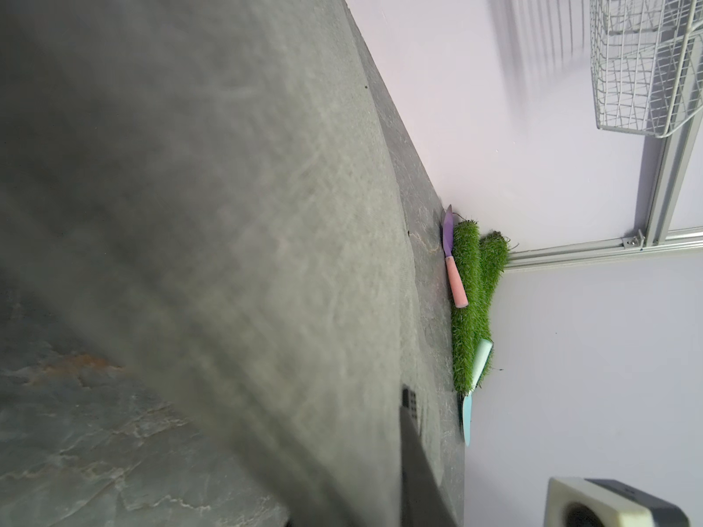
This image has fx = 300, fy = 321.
Which has more distance from the camera: the spot at (473, 315) or the spot at (143, 388)?
The spot at (473, 315) lies farther out.
Estimate how far from the lens the spot at (623, 261) is.
0.659 m.
Find the depth of the spot at (654, 346).
Looks like 0.568 m.
What's the distance to the spot at (465, 94) from the camera position?
0.473 m from the camera.
How far away from the viewer does the spot at (470, 323) sit?
About 0.602 m.
